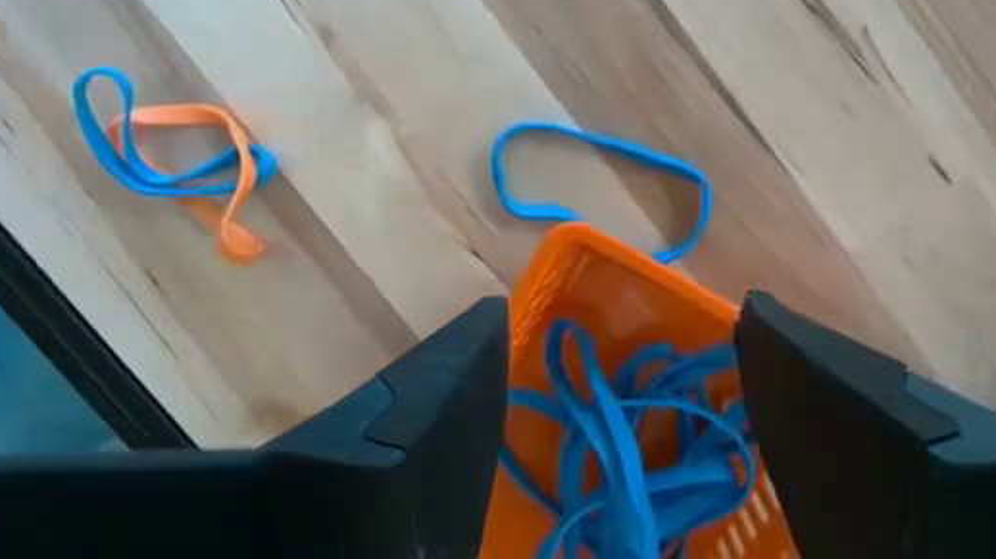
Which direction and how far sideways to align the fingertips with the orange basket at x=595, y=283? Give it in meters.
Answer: left 0.003 m
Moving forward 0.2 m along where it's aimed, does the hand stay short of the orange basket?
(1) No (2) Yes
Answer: (1) No
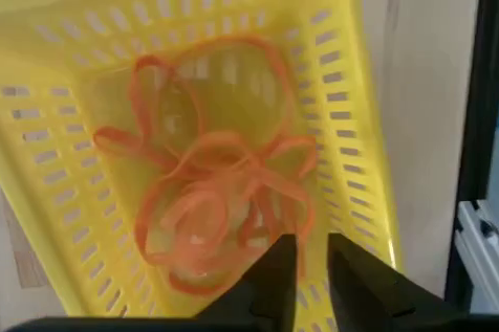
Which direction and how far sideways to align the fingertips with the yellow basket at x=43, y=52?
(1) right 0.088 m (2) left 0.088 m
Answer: (2) left 0.088 m
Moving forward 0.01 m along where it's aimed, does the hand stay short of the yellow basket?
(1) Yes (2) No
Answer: (1) Yes
